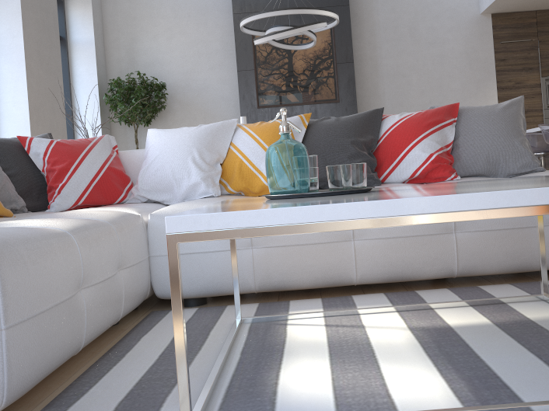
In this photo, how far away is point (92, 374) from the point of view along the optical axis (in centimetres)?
192

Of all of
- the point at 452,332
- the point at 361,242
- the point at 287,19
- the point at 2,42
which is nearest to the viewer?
the point at 452,332

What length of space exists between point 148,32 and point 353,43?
272 centimetres

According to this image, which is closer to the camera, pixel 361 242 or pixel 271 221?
pixel 271 221

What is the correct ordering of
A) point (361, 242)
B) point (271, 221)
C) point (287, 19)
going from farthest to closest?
point (287, 19), point (361, 242), point (271, 221)

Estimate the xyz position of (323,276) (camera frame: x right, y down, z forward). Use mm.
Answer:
(197, 285, 2793)

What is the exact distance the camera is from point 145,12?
9.14m

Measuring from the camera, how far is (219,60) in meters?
9.12

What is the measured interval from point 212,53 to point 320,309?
708 centimetres

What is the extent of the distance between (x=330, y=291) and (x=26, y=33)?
4814 mm

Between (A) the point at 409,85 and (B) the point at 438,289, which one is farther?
(A) the point at 409,85

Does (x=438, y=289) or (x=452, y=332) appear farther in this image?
(x=438, y=289)

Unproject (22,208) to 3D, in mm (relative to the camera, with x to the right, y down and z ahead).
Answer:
(-1128, 12, 3150)

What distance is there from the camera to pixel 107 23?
9.17 m

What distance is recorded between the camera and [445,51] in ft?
29.5

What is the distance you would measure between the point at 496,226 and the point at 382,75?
6.58 m

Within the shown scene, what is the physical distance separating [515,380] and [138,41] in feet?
27.5

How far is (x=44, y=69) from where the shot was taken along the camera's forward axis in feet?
22.8

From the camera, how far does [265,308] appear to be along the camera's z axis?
266cm

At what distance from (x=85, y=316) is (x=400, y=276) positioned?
1321 mm

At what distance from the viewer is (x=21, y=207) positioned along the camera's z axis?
3154 mm

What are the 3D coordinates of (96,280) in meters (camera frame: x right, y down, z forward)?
(-0.53, 0.22, 2.09)

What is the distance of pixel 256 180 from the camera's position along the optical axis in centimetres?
338
